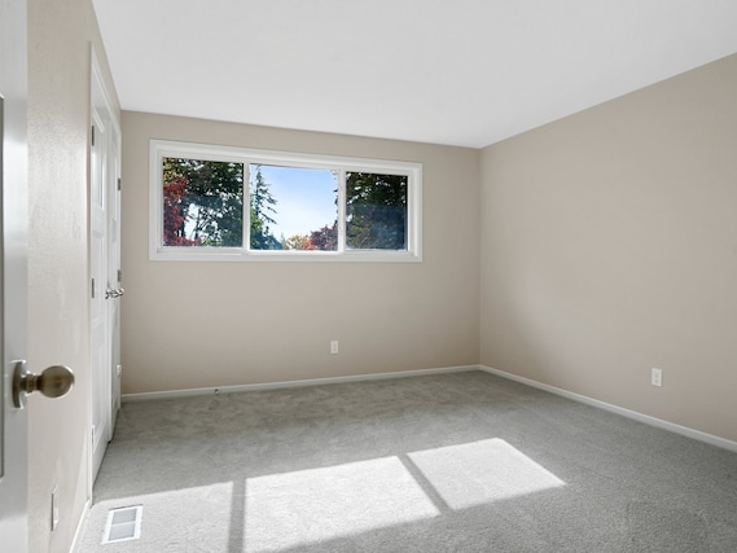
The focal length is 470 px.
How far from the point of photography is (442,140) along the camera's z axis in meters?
4.85

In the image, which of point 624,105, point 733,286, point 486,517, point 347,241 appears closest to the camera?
point 486,517

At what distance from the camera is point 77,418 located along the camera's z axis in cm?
191

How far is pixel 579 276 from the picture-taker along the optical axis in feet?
13.2

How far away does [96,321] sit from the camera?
2576 mm

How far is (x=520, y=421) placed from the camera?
3.45m

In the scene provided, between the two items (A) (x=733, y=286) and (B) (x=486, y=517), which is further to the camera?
(A) (x=733, y=286)

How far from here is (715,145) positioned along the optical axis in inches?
120

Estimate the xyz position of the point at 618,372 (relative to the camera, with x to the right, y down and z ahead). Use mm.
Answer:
(1905, 732, 3673)

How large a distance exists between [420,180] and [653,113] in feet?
6.98

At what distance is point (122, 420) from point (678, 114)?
4.40 m

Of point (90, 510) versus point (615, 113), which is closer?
point (90, 510)

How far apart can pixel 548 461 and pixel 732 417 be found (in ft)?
4.04

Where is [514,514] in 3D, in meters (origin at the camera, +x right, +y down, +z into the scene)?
(0.66, 1.07, 2.15)

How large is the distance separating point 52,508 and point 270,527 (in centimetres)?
87

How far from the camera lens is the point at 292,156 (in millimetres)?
4391

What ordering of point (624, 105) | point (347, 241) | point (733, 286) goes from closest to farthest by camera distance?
point (733, 286) → point (624, 105) → point (347, 241)

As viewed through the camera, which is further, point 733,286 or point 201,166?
point 201,166

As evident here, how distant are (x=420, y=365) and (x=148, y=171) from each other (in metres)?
3.17

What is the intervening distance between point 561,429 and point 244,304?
2732mm

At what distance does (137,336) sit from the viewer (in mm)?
3883

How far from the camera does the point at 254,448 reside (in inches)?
114

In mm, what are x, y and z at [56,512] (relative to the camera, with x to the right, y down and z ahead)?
(-1029, 776, 1530)
